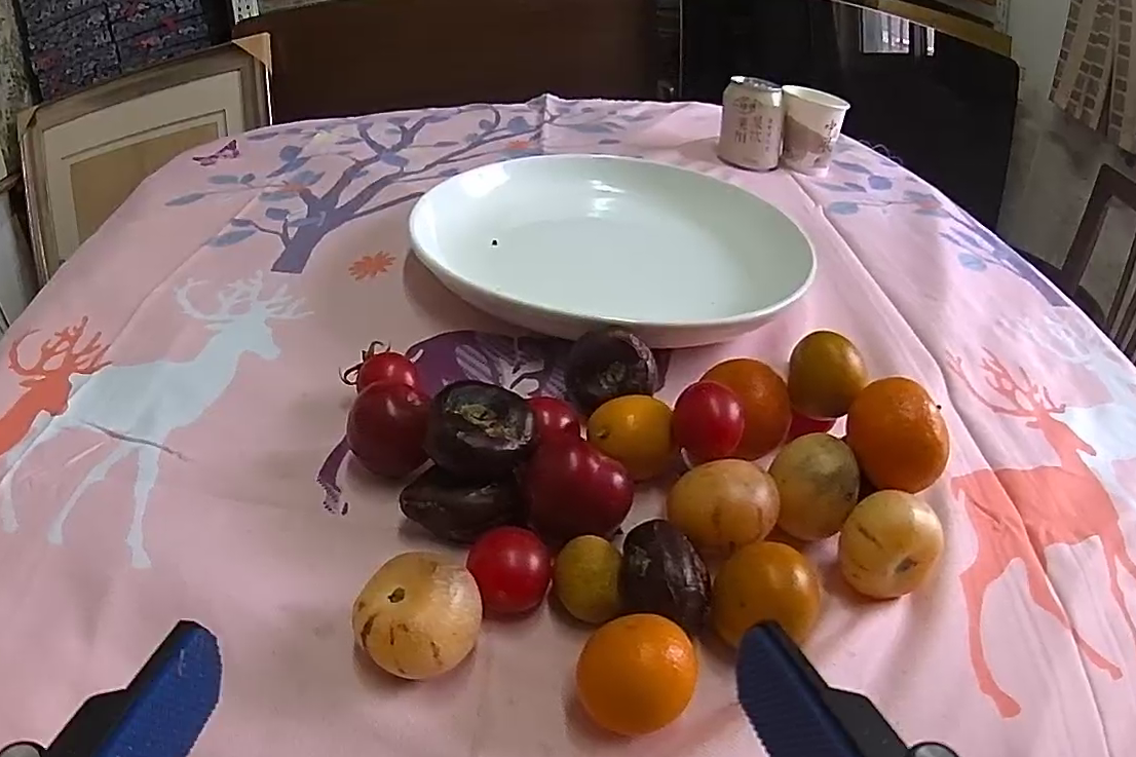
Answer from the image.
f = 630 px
The yellow fruit is approximately 42 mm in width.
From the lens, the paper cup is about 506 mm away.
In the depth comparison of the drink can and the white plate, the closer one is the white plate.
A straight line from the drink can located at column 751, row 121 to the white plate located at column 754, row 291 would be 293 mm long.
Relative to the camera, the yellow fruit sits at a depth of 185 mm.
